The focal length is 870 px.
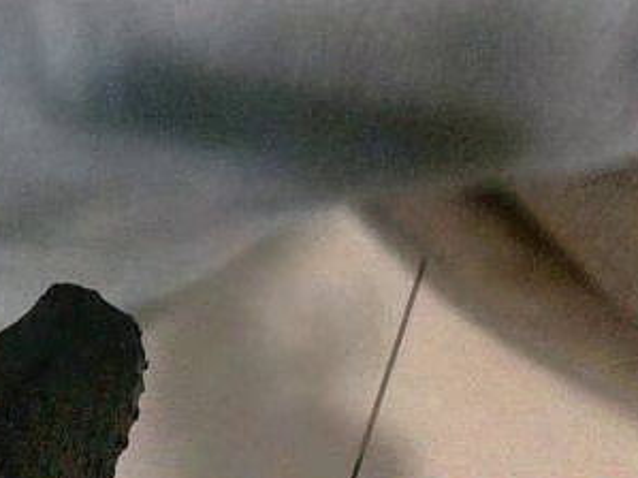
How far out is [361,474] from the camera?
0.510 metres

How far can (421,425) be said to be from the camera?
0.521 meters

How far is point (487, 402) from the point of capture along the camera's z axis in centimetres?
53.0

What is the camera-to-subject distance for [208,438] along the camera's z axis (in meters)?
0.493

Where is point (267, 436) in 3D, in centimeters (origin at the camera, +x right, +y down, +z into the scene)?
(-2.9, 11.5, 50.2)

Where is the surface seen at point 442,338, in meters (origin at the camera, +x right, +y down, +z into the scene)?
(0.076, 0.061, 0.528)

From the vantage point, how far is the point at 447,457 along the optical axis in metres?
0.523

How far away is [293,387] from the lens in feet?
1.664

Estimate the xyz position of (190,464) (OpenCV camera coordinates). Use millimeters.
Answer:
(-72, 128, 489)

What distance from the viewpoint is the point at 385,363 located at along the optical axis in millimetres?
518

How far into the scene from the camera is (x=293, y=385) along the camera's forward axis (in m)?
0.507

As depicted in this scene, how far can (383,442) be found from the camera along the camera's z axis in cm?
51.4
